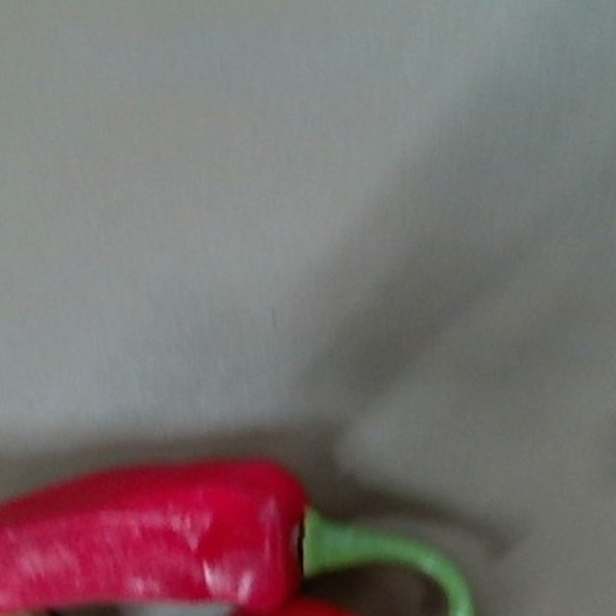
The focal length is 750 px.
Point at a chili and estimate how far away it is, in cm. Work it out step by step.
Position in the image: (231, 532)
Endpoints: (157, 599), (159, 465)
Span in the image = sqrt((159 - 157)^2 + (599 - 465)^2) = 134 px
Real span ≈ 3.6 cm
Distance = focal length * real span / span in the image = 750 * 3.6 / 134 = 20.1 cm
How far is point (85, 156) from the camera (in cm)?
20.2
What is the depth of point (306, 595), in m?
0.232
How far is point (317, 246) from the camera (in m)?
0.198
